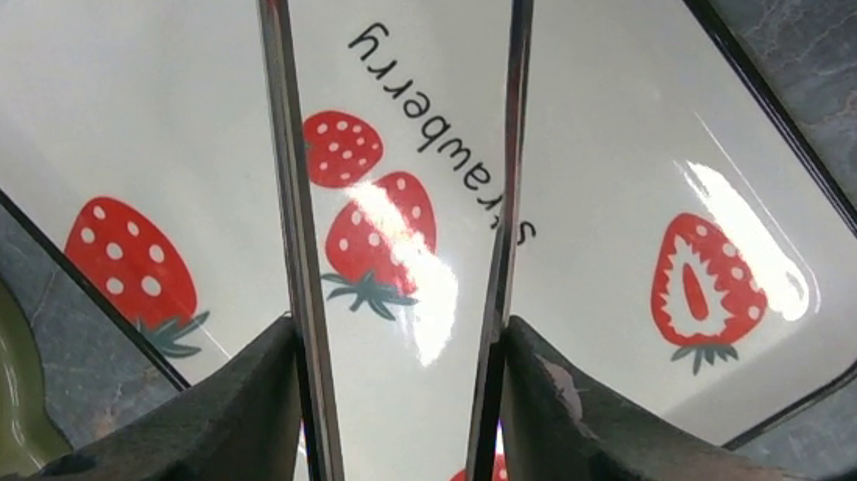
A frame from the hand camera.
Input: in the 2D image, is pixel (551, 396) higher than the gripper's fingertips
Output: No.
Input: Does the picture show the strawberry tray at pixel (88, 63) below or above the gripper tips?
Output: In the picture, the strawberry tray at pixel (88, 63) is above the gripper tips.
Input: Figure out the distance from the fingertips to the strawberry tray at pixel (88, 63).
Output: Something like 0.205 meters.
